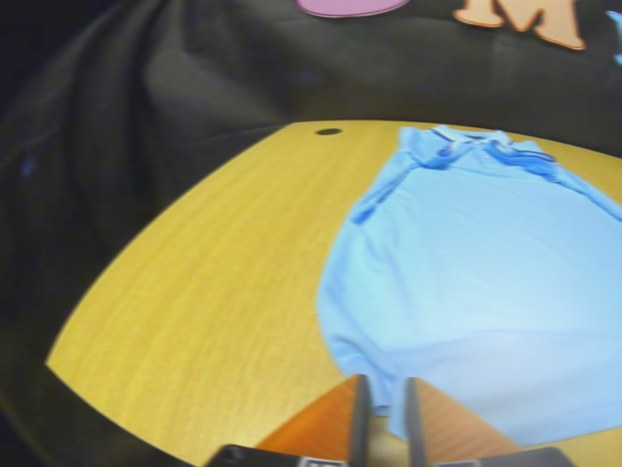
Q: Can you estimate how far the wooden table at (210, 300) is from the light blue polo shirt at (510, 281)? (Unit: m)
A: ~0.230 meters
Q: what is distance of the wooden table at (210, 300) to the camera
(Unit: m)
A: Maybe 0.215 meters.
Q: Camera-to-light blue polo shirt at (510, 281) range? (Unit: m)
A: Around 0.172 meters.
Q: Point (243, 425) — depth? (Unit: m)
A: Maybe 0.126 meters.
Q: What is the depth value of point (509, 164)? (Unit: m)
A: Its depth is about 0.351 meters.
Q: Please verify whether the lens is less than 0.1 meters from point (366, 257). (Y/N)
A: N
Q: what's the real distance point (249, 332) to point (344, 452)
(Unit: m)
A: 0.123 meters
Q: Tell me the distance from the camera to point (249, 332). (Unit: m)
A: The depth is 0.183 meters.
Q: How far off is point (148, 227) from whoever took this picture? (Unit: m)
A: Somewhere near 0.343 meters.
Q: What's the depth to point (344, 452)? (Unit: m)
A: Close to 0.071 meters.
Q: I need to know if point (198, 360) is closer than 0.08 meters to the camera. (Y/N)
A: N
